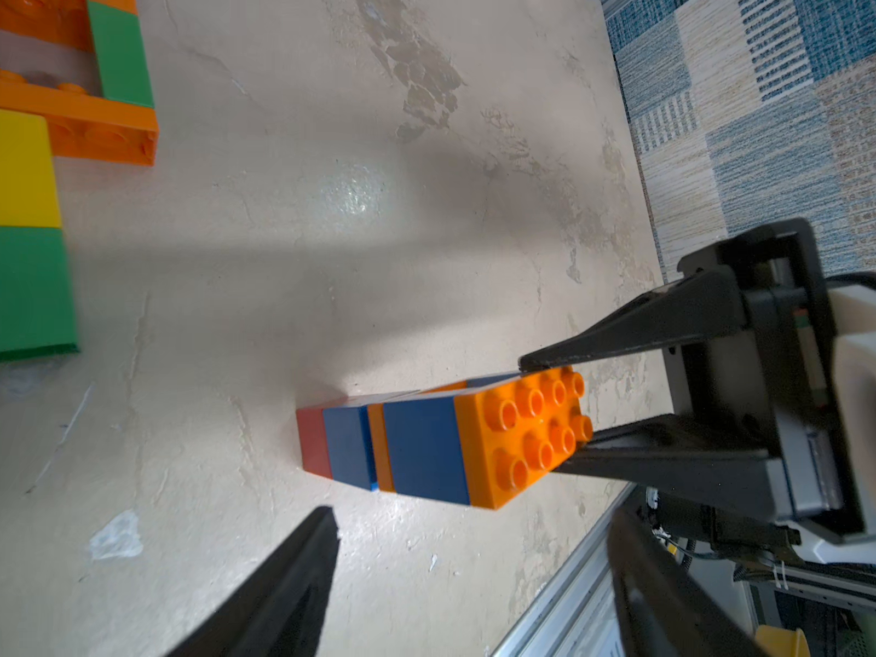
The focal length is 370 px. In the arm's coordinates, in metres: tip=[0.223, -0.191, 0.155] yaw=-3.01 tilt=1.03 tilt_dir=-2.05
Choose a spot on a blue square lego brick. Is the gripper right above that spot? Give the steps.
Blue square lego brick: pixel (424, 450)
Spot straight below the gripper: (292, 485)
Gap right in the image ≈ 0.005 m
Gap up in the image ≈ 0.017 m
Image right, in the arm's axes = (cos(yaw), sin(yaw)) = (cos(-3.01), sin(-3.01)) = (-0.991, -0.131)
Image up, in the arm's axes = (-sin(yaw), cos(yaw)) = (0.131, -0.991)
Move = gap right × image right + gap up × image up = 0.005 × (-0.991, -0.131) + 0.017 × (0.131, -0.991) = (-0.003, -0.018) m
Goal = tip + move = (0.223, -0.191) + (-0.003, -0.018) = (0.220, -0.209) m
Length of the move = √((-0.003)² + (-0.018)²) = 0.018 m
Lined up (within 0.02 m)? 0.018 < 0.02, so yes
